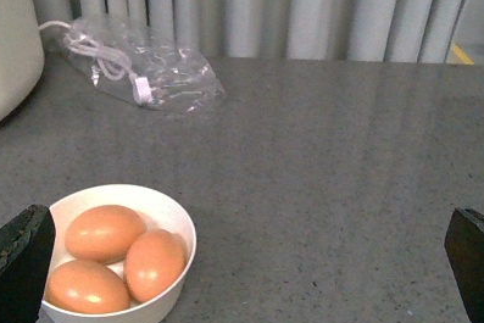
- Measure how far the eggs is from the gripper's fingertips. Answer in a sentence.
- From the fingertips, the distance to the eggs comes to 10.7 inches.
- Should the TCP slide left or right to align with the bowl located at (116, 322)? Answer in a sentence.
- In this image, the bowl sits on the gripper's left.
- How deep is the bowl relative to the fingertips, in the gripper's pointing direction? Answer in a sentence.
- The remaining forward travel before the fingers are even with the bowl is 4.5 inches.
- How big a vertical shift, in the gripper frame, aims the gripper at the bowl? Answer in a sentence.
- In the wrist camera image, the vertical offset of the bowl from the gripper's pointing line is 7.4 inches down.
